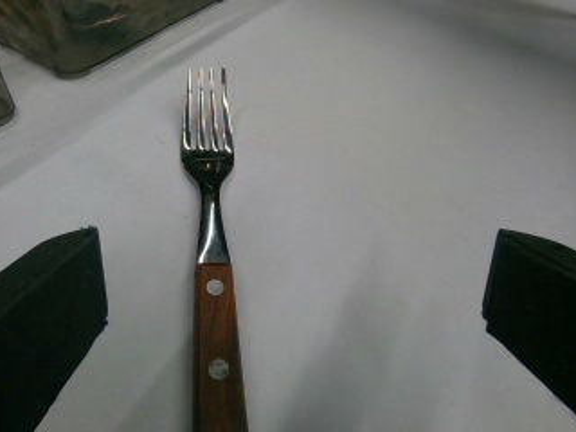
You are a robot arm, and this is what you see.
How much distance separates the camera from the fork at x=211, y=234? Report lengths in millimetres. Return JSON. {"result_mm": 149}
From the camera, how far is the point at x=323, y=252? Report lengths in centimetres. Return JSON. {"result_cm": 15.9}
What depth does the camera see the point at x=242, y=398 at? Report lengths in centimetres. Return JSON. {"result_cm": 10.9}
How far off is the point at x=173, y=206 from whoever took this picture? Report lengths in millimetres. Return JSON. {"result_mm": 159}
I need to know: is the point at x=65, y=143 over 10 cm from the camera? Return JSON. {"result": true}
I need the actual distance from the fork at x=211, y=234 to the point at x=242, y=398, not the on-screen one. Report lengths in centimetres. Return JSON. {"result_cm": 6.2}
